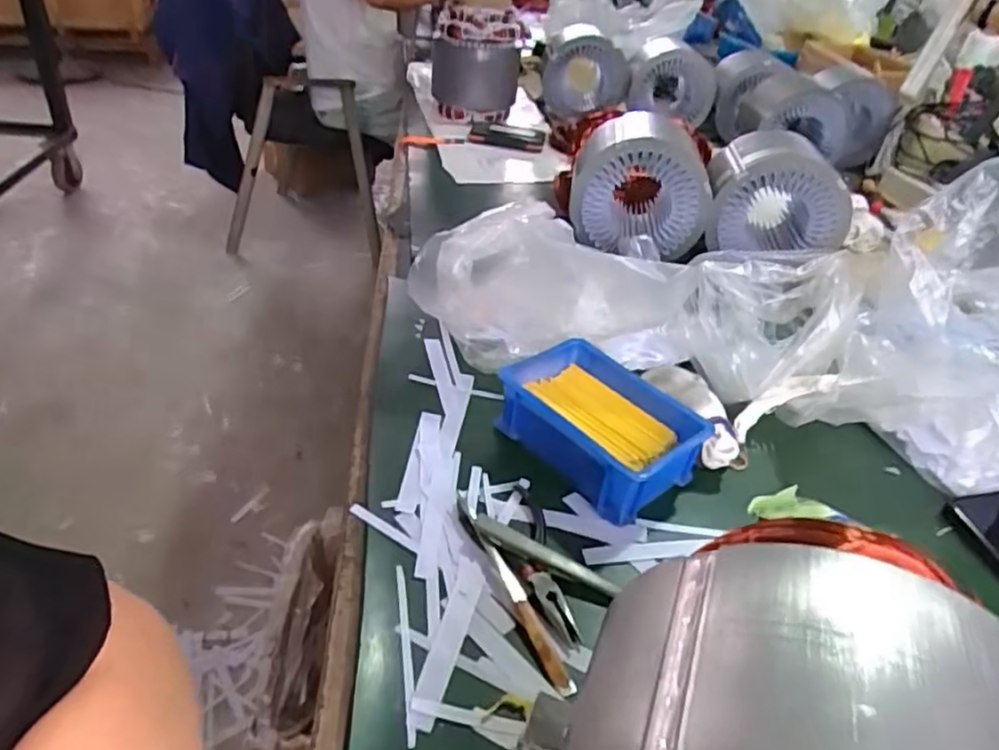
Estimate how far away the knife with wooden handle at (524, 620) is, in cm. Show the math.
Edge pixels: (478, 530), (565, 696)
Actual size ≈ 11.4 cm
Size in pixels = √((565 − 478)² + (696 − 530)²) = 187 px
Focal length ≈ 670 px
Depth = focal length × actual size ÷ size in pixels = 670 × 11.4 ÷ 187 = 40.8 cm
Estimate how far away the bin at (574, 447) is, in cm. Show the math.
Edge pixels: (504, 366), (684, 485)
Actual size ≈ 16.7 cm
Size in pixels = √((684 − 504)² + (485 − 366)²) = 216 px
Depth = focal length × actual size ÷ size in pixels = 670 × 16.7 ÷ 216 = 51.8 cm
